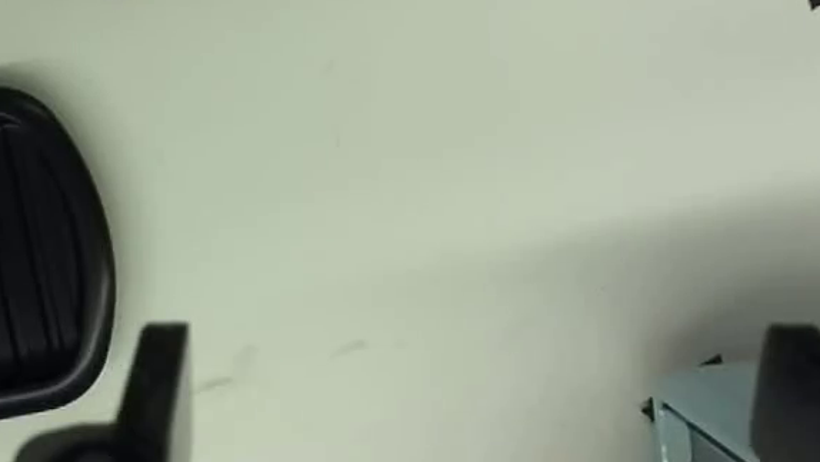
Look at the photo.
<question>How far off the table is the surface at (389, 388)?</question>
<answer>Its height is 0.0 centimeters.</answer>
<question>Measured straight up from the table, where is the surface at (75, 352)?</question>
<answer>Its height is 1.6 centimeters.</answer>
